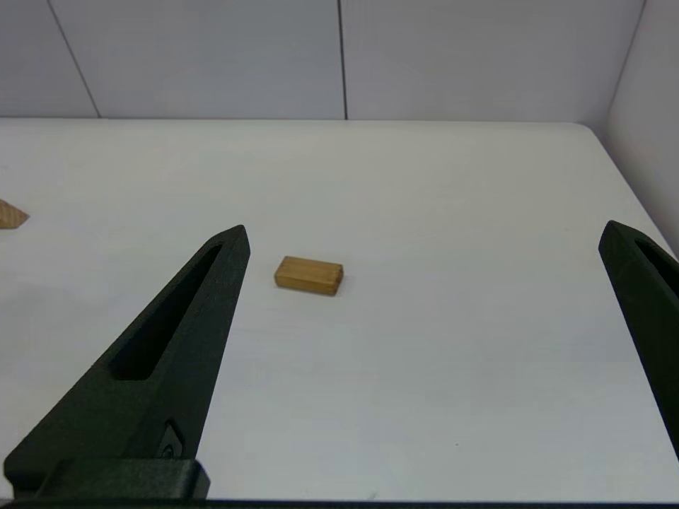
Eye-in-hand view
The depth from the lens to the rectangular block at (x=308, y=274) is 41.7 centimeters.
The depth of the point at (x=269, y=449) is 30.3 centimeters.
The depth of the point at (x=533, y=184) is 53.0 centimeters.
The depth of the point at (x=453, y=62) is 61.9 centimeters.
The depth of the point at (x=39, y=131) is 74.5 centimeters.
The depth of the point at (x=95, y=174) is 62.5 centimeters.
